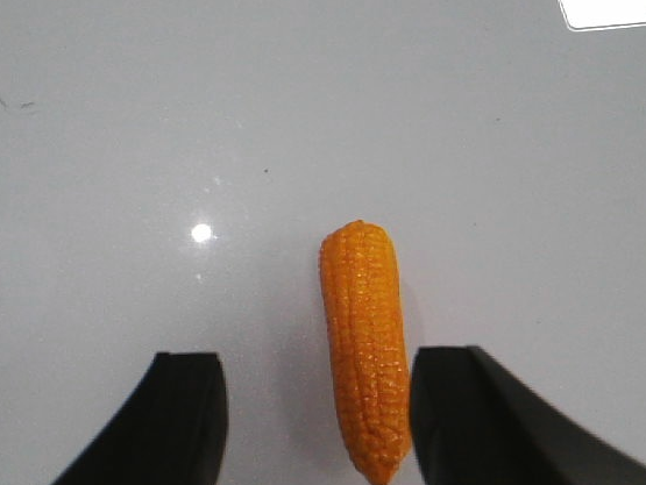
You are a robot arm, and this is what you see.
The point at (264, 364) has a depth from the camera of 329 millimetres.
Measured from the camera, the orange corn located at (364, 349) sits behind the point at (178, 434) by 195 millimetres.
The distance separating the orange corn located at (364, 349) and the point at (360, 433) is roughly 39 millimetres.
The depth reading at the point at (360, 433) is 268 millimetres.
